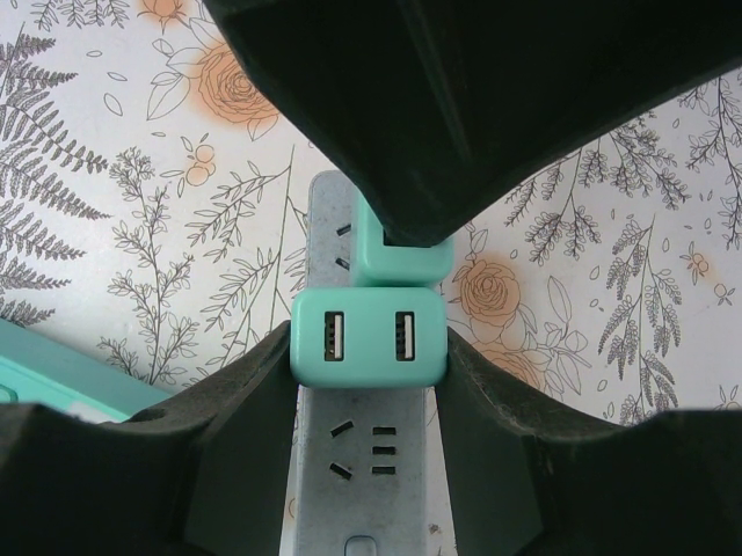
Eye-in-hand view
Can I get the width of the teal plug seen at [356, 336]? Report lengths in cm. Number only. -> 2.5
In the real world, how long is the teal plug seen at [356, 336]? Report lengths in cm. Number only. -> 3.9
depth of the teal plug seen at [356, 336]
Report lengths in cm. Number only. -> 11.4
